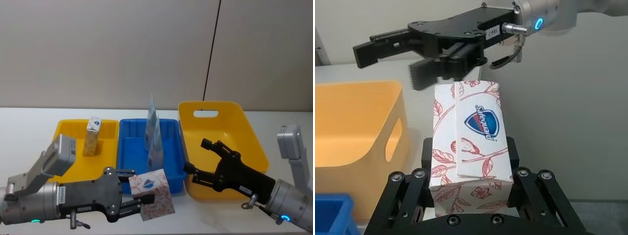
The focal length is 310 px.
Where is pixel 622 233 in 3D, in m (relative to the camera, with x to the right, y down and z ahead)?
(0.559, 0.429, 1.166)

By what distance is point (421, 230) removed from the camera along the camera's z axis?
0.369ft

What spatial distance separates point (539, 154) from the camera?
1.047 metres

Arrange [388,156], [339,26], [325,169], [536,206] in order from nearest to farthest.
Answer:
1. [536,206]
2. [325,169]
3. [388,156]
4. [339,26]

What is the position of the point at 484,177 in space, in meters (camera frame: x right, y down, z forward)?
(0.006, 0.028, 0.141)

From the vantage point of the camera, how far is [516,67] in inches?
33.95

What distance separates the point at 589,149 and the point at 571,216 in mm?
954

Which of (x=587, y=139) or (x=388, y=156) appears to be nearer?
(x=388, y=156)

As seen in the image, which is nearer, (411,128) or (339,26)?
(411,128)

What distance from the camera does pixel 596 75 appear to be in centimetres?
86.2

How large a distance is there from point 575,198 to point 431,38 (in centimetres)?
106.2

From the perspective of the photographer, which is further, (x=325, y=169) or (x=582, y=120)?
(x=582, y=120)

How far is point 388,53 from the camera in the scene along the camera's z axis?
0.277 metres

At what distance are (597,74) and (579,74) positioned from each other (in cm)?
4.8

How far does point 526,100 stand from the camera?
92.5 cm

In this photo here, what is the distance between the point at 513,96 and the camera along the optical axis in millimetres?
919

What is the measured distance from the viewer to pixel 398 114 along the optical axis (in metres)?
0.454

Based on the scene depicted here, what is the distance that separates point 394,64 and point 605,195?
0.872 m

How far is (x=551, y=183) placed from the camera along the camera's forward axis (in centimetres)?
14.5

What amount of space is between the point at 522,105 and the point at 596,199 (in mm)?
515

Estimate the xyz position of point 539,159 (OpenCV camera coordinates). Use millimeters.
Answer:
(231, 141, 1059)

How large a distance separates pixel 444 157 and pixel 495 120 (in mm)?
33

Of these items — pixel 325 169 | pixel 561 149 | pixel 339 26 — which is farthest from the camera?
pixel 561 149
